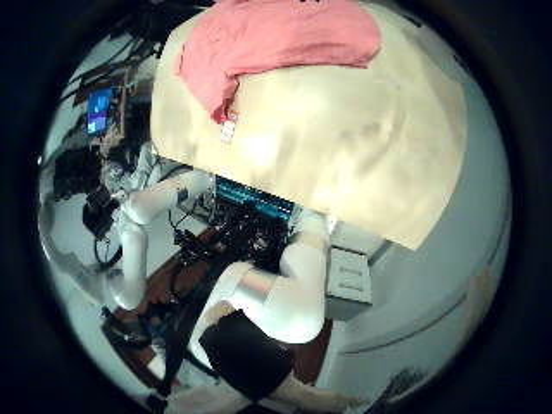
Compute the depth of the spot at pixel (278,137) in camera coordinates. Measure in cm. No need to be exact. 29 cm
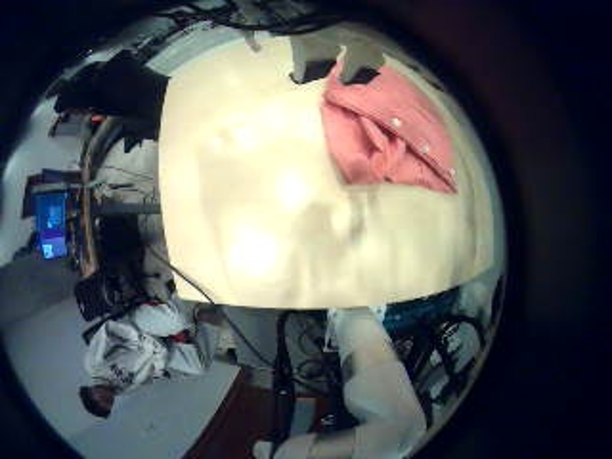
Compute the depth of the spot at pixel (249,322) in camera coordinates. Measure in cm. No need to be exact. 51 cm
